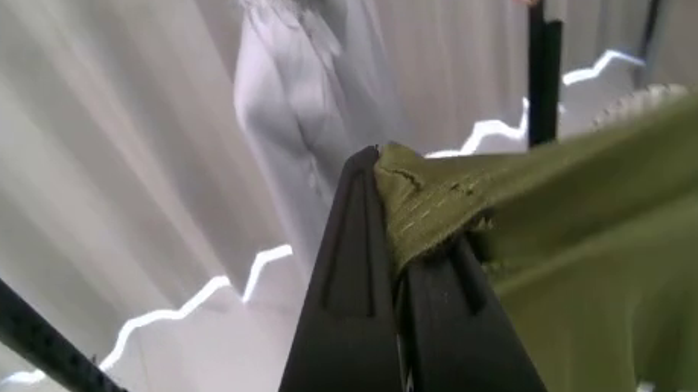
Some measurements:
Operator: what is distance of pixel [99, 143] to the camera
Robot: 106 cm
Operator: Along the viewing direction, how far away is pixel [204, 225]?
Robot: 129 cm
Operator: what depth is pixel [119, 183] at
Robot: 113 cm
Operator: Going by depth from the camera, is pixel [43, 132] the nearer one relative to pixel [88, 269]?
Robot: yep
Operator: depth from camera for pixel [199, 201]
Robot: 125 cm
